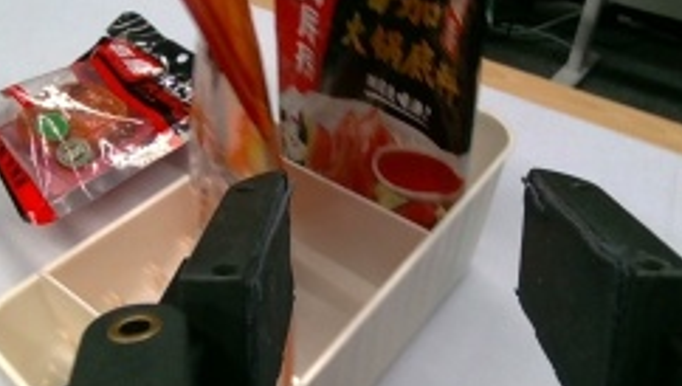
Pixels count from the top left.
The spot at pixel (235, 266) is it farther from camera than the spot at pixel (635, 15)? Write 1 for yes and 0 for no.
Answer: 0
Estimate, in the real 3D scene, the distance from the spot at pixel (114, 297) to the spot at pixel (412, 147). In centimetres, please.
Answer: 16.6 centimeters
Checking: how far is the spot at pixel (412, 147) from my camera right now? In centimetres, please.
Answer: 27.9 centimeters
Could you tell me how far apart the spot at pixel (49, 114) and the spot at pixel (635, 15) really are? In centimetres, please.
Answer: 211.8 centimeters
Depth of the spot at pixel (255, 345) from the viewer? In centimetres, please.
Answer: 7.2 centimeters
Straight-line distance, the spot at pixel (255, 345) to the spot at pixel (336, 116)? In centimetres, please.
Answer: 24.8 centimeters
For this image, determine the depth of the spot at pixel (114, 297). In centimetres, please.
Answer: 30.9 centimeters
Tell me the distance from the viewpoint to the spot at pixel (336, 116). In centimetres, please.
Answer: 31.4 centimeters
